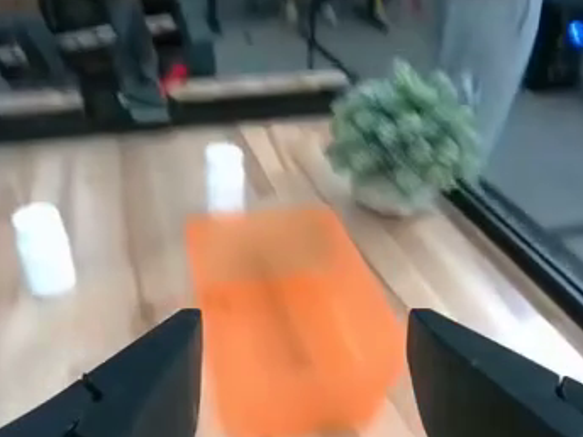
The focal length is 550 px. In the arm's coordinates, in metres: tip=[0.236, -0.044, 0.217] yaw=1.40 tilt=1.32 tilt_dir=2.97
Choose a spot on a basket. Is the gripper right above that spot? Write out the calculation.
Basket: at (294, 324)
Spot straight below the gripper: below the image
Offset right in the image: about 0.011 m
Offset up in the image: about 0.261 m
Image right, in the arm's axes = (cos(yaw), sin(yaw)) = (cos(1.40), sin(1.40)) = (0.170, 0.985)
Image up, in the arm's axes = (-sin(yaw), cos(yaw)) = (-0.985, 0.170)
Move = offset right * image right + offset up * image up = 0.011 * (0.170, 0.985) + 0.261 * (-0.985, 0.170) = (-0.255, 0.055) m
Target = tip + move = (0.236, -0.044) + (-0.255, 0.055) = (-0.019, 0.011) m
Length of the move = sqrt((-0.255)^2 + 0.055^2) = 0.261 m
Lined up (within 0.02 m)? 0.261 >= 0.02, so no
